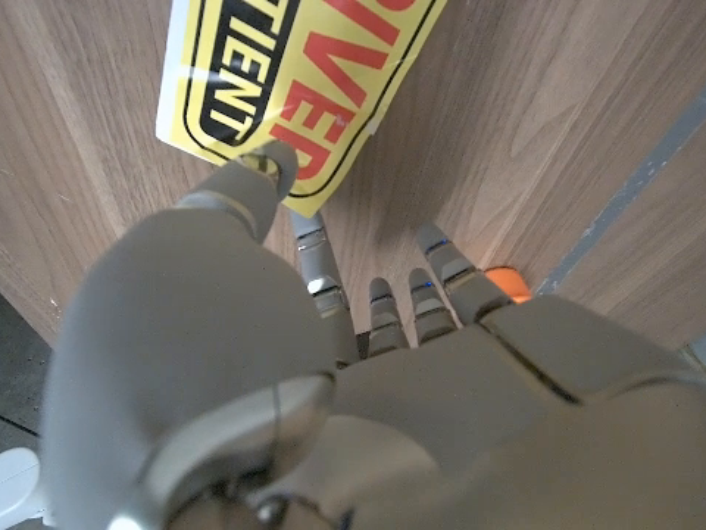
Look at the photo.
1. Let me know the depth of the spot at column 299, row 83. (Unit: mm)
167 mm
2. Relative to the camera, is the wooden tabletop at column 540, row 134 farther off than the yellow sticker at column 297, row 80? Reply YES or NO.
YES
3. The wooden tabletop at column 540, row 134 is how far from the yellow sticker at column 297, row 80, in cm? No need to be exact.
15 cm
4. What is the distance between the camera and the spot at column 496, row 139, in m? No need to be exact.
0.20 m
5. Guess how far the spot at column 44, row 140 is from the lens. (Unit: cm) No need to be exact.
17 cm
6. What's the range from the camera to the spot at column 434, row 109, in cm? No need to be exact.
19 cm
